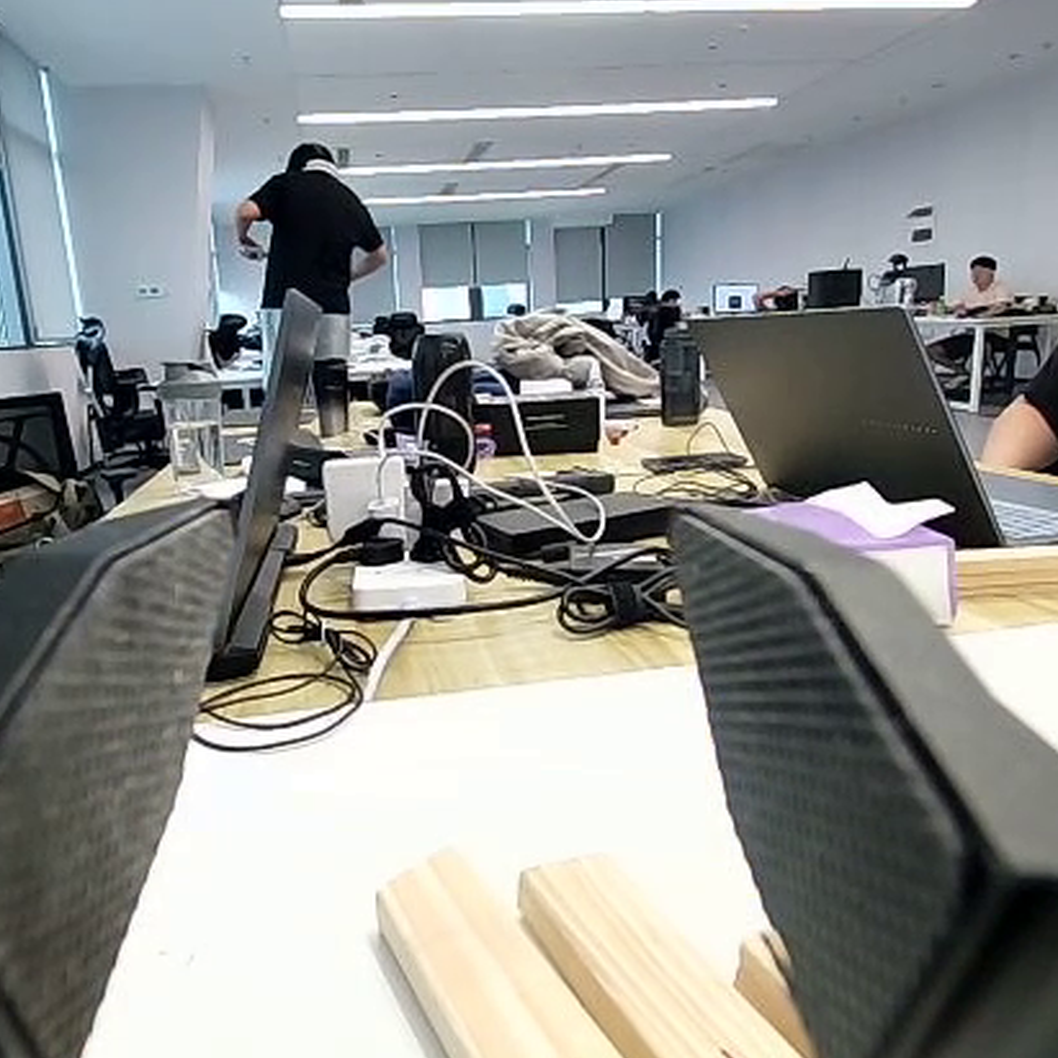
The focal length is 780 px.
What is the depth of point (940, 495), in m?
0.69
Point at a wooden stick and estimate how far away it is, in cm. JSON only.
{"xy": [696, 1041], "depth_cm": 21.4}
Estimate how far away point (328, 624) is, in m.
0.60
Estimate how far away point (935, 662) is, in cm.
6.0
